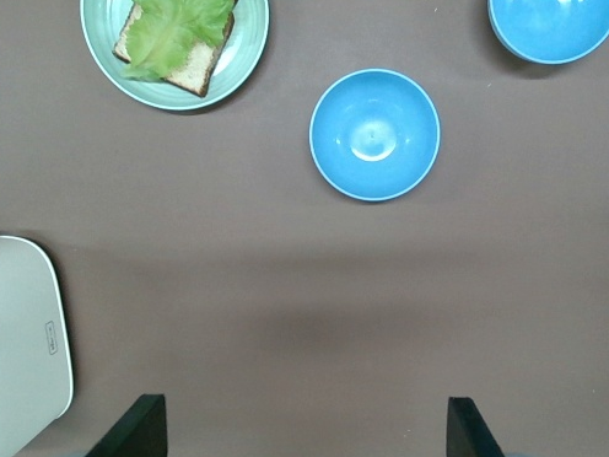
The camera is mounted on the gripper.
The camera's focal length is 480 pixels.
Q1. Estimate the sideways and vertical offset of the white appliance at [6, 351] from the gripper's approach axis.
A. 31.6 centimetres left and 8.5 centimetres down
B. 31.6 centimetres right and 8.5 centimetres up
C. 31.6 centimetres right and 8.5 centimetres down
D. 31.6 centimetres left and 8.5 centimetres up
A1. A

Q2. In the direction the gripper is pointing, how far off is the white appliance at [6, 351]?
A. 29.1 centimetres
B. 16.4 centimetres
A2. A

